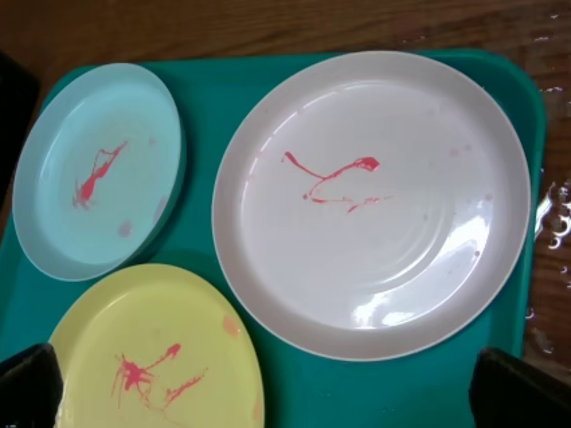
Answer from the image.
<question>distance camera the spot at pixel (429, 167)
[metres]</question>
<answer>0.262 metres.</answer>
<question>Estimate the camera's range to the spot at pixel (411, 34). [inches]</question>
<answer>11.6 inches.</answer>
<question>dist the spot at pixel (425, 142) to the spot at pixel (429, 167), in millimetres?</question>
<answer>15 millimetres.</answer>
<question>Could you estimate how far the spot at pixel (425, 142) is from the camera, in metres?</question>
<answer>0.266 metres.</answer>
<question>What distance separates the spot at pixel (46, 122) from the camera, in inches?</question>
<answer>15.3 inches.</answer>
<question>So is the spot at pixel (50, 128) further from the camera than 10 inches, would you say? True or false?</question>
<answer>True.</answer>
